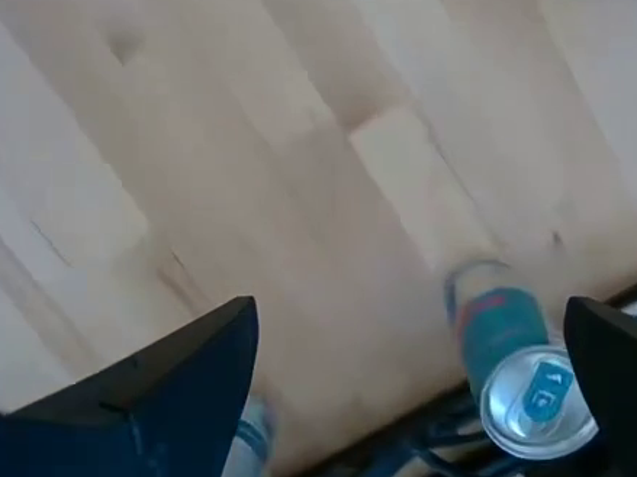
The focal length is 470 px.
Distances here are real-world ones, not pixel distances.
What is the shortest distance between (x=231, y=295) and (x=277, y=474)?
0.15 metres

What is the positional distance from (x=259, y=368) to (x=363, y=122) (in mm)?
188

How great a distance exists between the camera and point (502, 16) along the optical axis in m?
0.28

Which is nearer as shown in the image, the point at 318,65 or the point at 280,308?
the point at 318,65

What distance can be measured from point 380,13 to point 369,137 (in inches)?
2.93

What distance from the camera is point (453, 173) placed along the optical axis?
0.30 m

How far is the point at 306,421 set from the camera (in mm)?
351

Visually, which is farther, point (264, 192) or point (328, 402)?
point (328, 402)

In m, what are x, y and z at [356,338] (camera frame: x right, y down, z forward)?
(0.027, 0.070, 0.333)

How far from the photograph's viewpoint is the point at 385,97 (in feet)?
0.97

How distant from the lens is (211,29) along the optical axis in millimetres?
302

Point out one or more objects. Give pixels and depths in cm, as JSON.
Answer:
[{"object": "teal-and-red can", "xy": [521, 368], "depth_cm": 18.3}]

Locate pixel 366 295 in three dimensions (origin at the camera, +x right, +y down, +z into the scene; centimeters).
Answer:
(3.4, 3.9, 32.5)

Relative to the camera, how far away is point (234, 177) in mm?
320

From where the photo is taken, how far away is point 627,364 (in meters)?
0.08

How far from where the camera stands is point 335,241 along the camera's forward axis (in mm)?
320

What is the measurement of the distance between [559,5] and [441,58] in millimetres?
77

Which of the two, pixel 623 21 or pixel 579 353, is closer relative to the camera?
pixel 579 353
